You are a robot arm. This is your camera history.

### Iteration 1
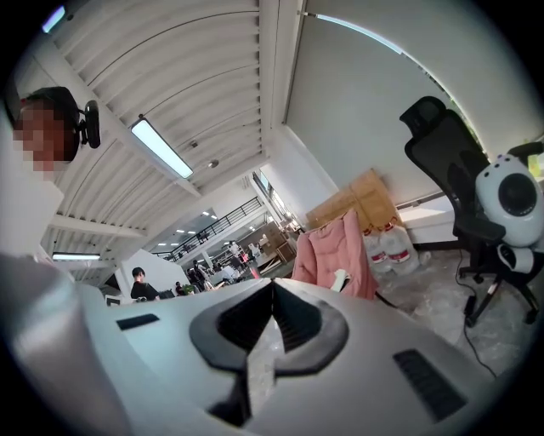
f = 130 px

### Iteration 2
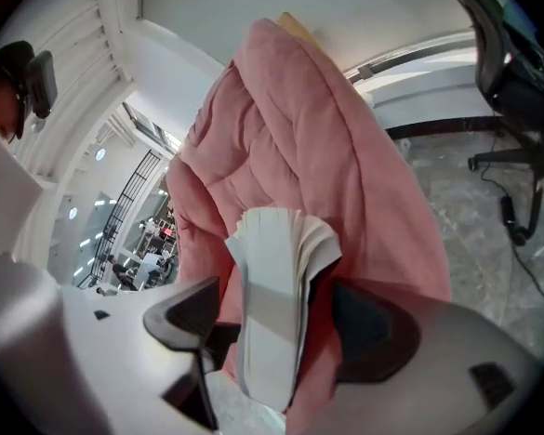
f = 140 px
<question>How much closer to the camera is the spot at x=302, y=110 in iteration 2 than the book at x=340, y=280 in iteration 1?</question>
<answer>1.4 ft</answer>
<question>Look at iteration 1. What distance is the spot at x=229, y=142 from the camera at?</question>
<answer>6.9 ft</answer>
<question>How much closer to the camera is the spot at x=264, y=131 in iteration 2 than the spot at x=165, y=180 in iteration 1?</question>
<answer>5.0 ft</answer>
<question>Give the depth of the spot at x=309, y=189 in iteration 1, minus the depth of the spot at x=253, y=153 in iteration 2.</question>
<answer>6.2 ft</answer>
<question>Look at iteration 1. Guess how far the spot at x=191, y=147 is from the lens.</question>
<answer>5.5 ft</answer>
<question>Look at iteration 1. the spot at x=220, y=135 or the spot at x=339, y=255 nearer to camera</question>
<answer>the spot at x=339, y=255</answer>
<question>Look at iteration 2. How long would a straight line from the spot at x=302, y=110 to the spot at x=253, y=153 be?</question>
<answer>0.7 ft</answer>
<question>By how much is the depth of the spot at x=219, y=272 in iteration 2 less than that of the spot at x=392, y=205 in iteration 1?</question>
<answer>1.6 ft</answer>
